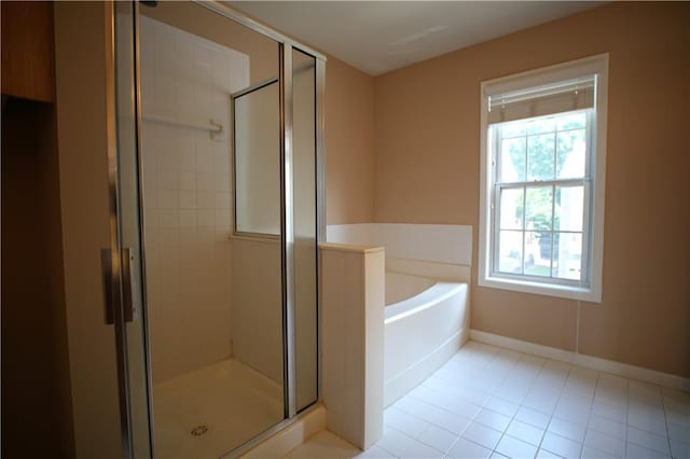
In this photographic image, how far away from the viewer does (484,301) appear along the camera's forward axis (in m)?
2.74

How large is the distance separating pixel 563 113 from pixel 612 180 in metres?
0.58

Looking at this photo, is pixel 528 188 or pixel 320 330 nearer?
pixel 320 330

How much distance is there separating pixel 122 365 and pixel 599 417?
2.30 metres

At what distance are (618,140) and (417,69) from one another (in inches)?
66.9

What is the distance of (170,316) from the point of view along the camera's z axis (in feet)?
6.80

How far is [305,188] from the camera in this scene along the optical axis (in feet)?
5.31

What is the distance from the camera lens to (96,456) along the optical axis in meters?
1.13

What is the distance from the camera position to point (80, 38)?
1058 mm

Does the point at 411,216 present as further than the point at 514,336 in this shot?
Yes

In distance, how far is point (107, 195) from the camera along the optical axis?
0.97 m

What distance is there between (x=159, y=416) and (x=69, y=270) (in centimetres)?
103

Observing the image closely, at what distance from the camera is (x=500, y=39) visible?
2.55 m

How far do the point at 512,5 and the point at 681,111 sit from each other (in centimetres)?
122

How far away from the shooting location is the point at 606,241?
2199 millimetres

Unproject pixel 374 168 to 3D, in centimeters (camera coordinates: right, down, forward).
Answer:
(31, -65, 342)

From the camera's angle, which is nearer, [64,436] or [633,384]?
[64,436]

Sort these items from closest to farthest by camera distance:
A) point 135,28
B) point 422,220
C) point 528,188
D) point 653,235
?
point 135,28 → point 653,235 → point 528,188 → point 422,220

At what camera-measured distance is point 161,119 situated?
196 centimetres

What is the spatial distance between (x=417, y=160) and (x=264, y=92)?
1575 millimetres

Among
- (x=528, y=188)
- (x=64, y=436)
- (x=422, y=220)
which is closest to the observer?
(x=64, y=436)

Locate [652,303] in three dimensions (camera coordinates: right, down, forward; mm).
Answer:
(1980, 475, 2070)

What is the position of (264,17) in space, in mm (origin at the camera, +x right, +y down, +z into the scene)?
(-570, -1504, 2285)
